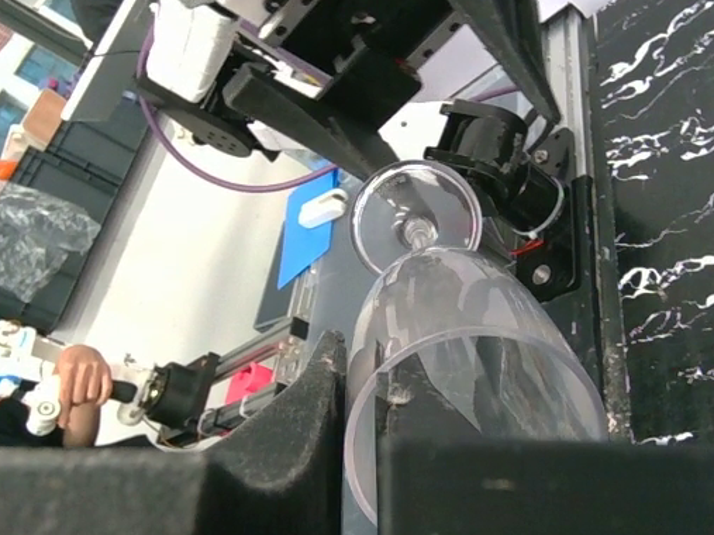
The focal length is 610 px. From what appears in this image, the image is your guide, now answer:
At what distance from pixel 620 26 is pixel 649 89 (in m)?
0.120

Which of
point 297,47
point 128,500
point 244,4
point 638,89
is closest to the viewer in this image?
point 128,500

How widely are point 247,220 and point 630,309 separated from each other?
2.220 meters

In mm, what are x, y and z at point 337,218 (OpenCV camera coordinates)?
(-31, -82, 1037)

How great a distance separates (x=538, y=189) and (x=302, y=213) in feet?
1.981

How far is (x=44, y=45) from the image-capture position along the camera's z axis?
2.816 meters

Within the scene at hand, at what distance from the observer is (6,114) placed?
2631 millimetres

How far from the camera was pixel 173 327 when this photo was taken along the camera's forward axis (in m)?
2.278

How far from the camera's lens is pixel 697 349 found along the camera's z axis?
411mm

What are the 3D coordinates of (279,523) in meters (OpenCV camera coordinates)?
(-0.006, 0.020, 0.049)

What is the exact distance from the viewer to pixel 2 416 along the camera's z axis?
104.8cm

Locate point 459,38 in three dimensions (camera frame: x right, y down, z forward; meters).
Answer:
(0.138, -0.305, 0.806)

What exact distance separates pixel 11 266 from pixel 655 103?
81.54 inches

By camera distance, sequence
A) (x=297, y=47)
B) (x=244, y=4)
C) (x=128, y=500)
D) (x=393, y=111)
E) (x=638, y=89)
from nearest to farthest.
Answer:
1. (x=128, y=500)
2. (x=244, y=4)
3. (x=297, y=47)
4. (x=393, y=111)
5. (x=638, y=89)

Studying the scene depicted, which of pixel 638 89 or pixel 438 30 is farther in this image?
pixel 638 89

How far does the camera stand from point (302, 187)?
4.078ft

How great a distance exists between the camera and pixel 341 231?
0.998 metres

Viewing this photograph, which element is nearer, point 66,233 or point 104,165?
point 66,233

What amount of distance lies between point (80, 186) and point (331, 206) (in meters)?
1.604

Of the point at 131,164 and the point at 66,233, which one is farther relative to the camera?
the point at 131,164

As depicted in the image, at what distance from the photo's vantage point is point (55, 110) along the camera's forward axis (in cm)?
238.9

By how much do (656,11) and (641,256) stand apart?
287mm

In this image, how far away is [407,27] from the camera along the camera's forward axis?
0.313m
